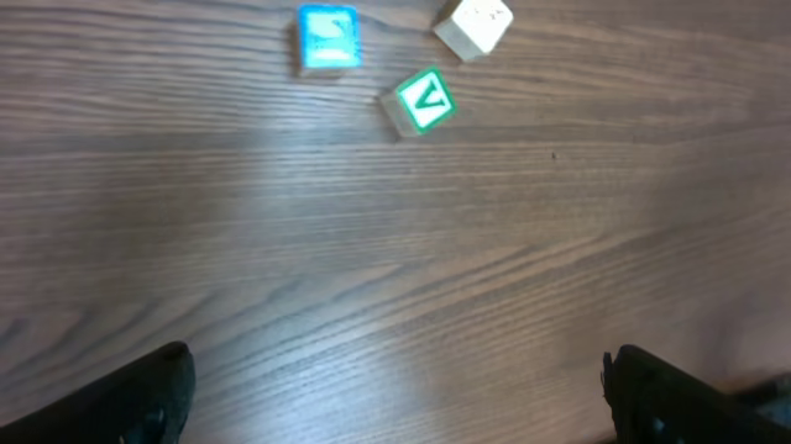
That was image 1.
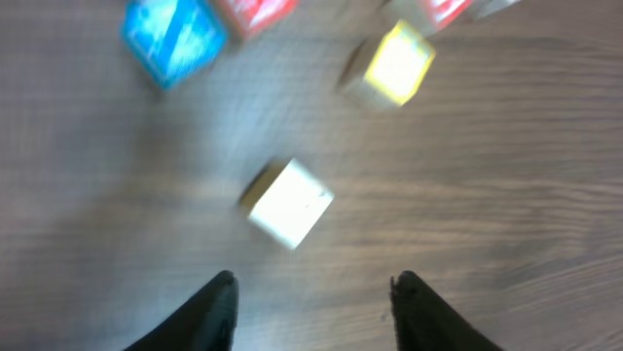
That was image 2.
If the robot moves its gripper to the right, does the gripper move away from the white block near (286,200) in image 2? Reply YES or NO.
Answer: YES
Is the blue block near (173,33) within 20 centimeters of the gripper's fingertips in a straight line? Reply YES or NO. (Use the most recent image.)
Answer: YES
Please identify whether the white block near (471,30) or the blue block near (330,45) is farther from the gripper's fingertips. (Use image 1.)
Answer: The white block
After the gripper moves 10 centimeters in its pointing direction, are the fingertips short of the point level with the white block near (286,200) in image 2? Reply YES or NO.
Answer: NO
